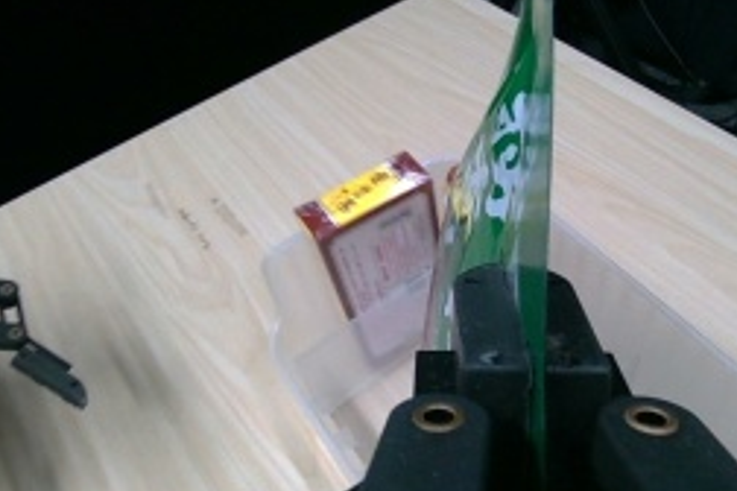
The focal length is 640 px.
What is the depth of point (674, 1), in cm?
134.3
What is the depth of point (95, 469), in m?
0.350
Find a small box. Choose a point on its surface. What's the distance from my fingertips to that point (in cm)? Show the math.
Where the fingertips would meet: at (494, 303), depth: about 11.2 cm
Small box: at (369, 220), depth: about 27.7 cm
Forward = object depth - fingertip depth = 27.7 - 11.2 = 16.5 cm
Right of the fingertips: about -4.1 cm
Down from the fingertips: about -2.6 cm
Distance = sqrt(forward^2 + right^2 + down^2) = sqrt(16.5^2 + (-4.1)^2 + (-2.6)^2) = 17.2 cm
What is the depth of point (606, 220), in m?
0.422
